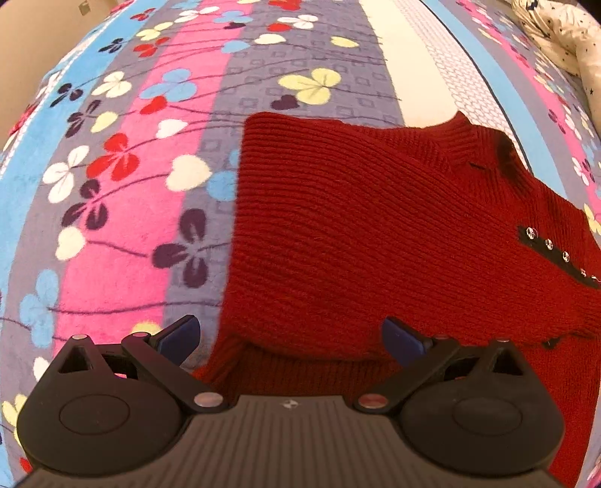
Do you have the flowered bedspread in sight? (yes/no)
yes
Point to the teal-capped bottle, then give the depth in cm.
I'd need a view that shows the teal-capped bottle, and this one doesn't.
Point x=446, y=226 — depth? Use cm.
19.1 centimetres
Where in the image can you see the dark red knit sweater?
x=375, y=233
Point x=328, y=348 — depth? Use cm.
16.4 centimetres
